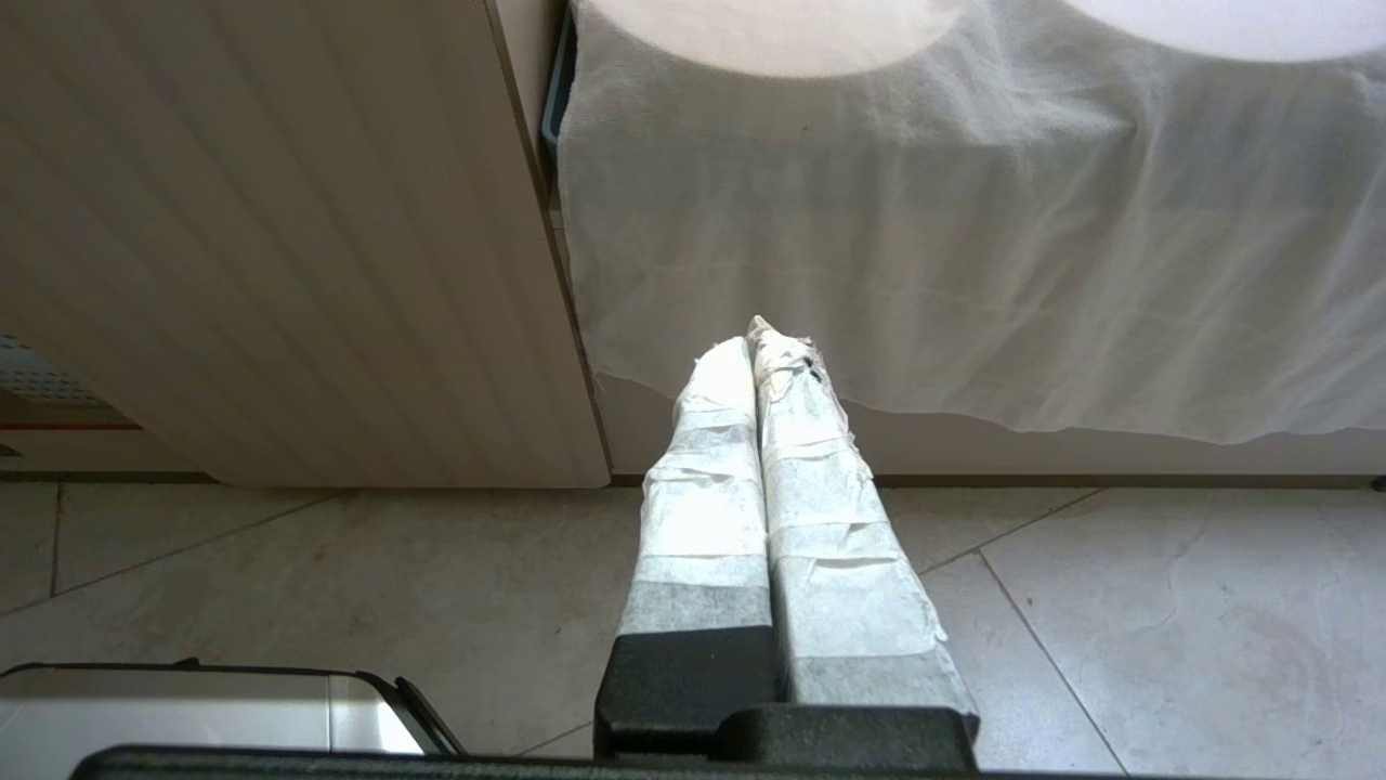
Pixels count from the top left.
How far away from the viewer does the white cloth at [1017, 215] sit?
Approx. 0.399 meters
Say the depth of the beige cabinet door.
Approx. 0.412 meters
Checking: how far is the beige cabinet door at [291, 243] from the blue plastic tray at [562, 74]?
Approx. 0.191 meters
